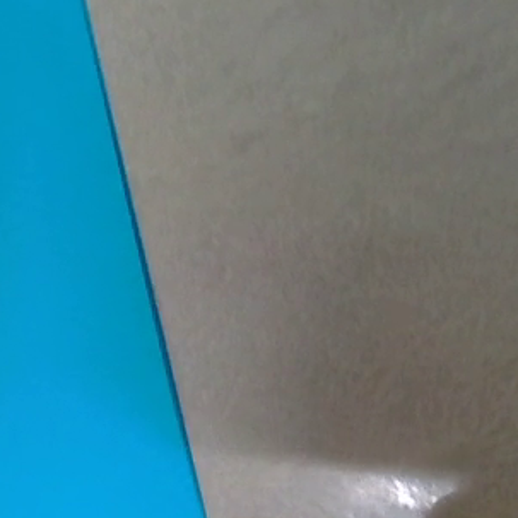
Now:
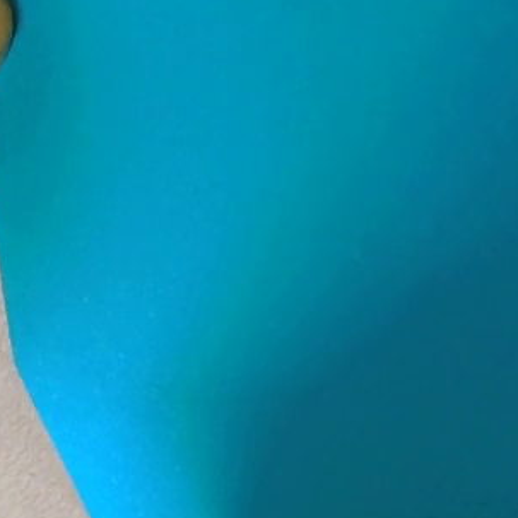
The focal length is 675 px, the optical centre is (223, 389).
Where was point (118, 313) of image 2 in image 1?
[13, 322]
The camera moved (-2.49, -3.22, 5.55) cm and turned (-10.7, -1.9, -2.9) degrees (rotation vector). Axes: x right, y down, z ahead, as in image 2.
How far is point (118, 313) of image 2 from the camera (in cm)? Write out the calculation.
Match in image 1: (13, 322)
Lens distortion: small
With the camera's turn undone = (13, 322) rotated by (10.7, 1.9, 2.9) degrees = (37, 182)
Shift in y = 182 − 313 = -131 px
Pixels from centre = 182 − 389 = -207 px
Depth = (focal length × move down − pixels from centre × move ahead) ÷ shift = (675 × (-3.22) − (-207) × 5.55) ÷ (-131) = (-2173.5 − (-1148.85)) ÷ (-131) = -1024.65 ÷ (-131) = 7.8 cm
